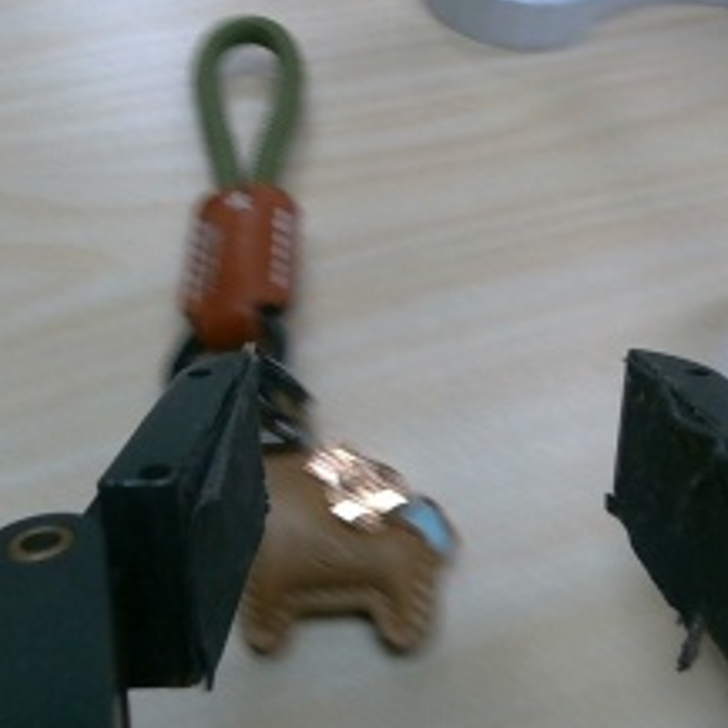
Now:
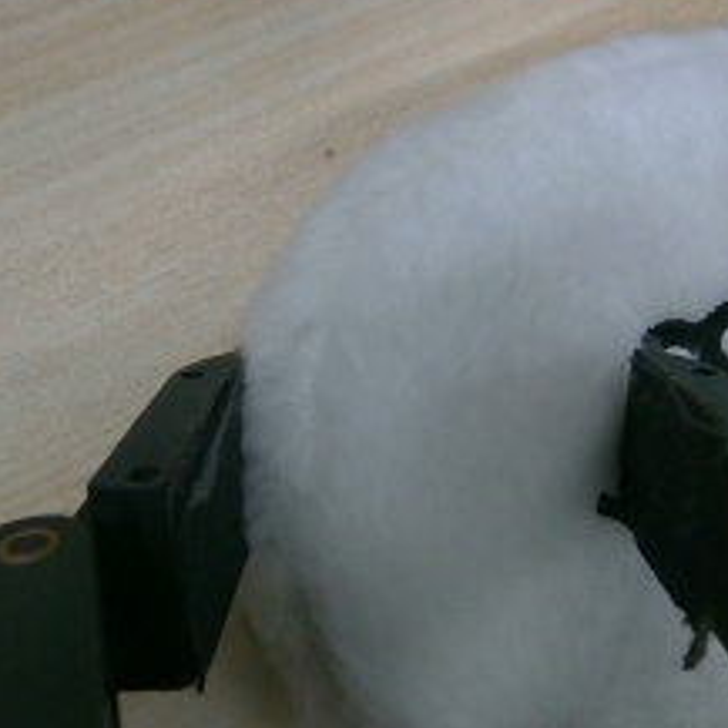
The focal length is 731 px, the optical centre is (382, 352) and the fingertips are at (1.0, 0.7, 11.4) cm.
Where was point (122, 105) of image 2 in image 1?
[574, 279]
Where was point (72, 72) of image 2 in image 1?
[540, 257]
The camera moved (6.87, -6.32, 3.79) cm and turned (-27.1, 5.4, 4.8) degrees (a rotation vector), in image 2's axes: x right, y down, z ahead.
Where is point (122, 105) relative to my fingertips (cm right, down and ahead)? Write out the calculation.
Match in image 1: (574, 279)
Lens distortion: small
Corrected for the turn = (574, 279) rotated by (27.1, -5.4, -4.8) degrees = (505, -130)
Disparity in x = 505 - 122 = 383 px
Pixels from centre = 505 - 382 = 123 px
Depth = (focal length * move right - pixels from centre * move ahead) / disparity = (731 * 6.87 - 123 * 3.79) / 383 = (5021.97 - 466.17) / 383 = 4555.8 / 383 = 11.9 cm
Right of the camera = (x - centre x) * depth / focal length = (122 - 382) * 11.9 / 731 = -4.2 cm
Down from the camera = (y - centre y) * depth / focal length = (105 - 352) * 11.9 / 731 = -4.0 cm
From the fingertips = (right, down, depth) - fingertips = (-4.2, -4.0, 11.9) - (1.0, 0.7, 11.4) = (-5.2, -4.7, 0.5) cm
Between the fingers? no
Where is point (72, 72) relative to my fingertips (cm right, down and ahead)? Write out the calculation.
Match in image 1: (540, 257)
Lens distortion: small
Corrected for the turn = (540, 257) rotated by (27.1, -5.4, -4.8) degrees = (466, -158)
Disparity in x = 466 - 72 = 394 px
Pixels from centre = 466 - 382 = 84 px
Depth = (focal length * move right - pixels from centre * move ahead) / disparity = (731 * 6.87 - 84 * 3.79) / 394 = (5021.97 - 318.36) / 394 = 4703.61 / 394 = 11.9 cm
Right of the camera = (x - centre x) * depth / focal length = (72 - 382) * 11.9 / 731 = -5.0 cm
Down from the camera = (y - centre y) * depth / focal length = (72 - 352) * 11.9 / 731 = -4.6 cm
From the fingertips = (right, down, depth) - fingertips = (-5.0, -4.6, 11.9) - (1.0, 0.7, 11.4) = (-6.0, -5.3, 0.5) cm
Between the fingers? no
